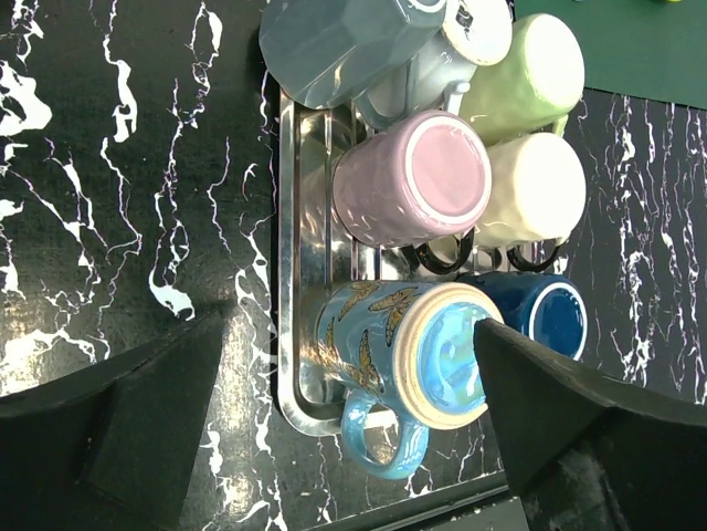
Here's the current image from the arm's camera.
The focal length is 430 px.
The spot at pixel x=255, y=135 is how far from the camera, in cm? 31.0 cm.
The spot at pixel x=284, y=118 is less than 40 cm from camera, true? Yes.
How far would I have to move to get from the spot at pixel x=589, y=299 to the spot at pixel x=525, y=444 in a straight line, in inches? 17.2 in.
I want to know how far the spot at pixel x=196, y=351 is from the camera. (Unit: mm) 122 mm.
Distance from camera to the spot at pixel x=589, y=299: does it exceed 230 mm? Yes.
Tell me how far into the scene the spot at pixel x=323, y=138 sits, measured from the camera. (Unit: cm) 33.5 cm.
